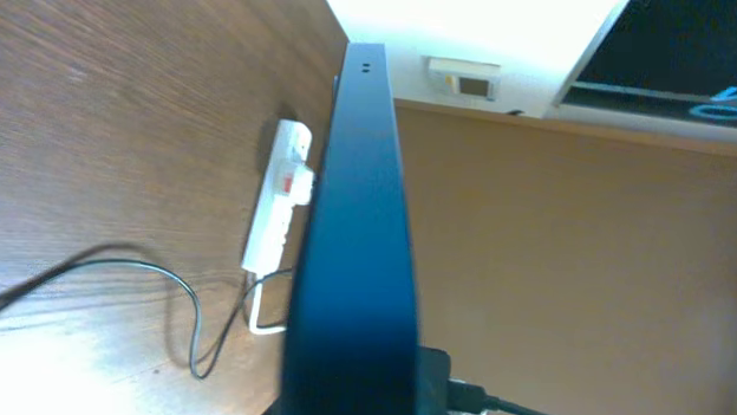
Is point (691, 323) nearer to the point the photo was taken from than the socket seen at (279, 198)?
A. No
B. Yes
A.
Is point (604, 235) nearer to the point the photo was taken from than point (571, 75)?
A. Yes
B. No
B.
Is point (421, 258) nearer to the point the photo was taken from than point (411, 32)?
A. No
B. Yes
A.
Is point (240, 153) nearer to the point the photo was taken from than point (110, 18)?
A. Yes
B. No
B.
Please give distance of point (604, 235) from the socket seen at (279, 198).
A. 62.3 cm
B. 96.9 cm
A.
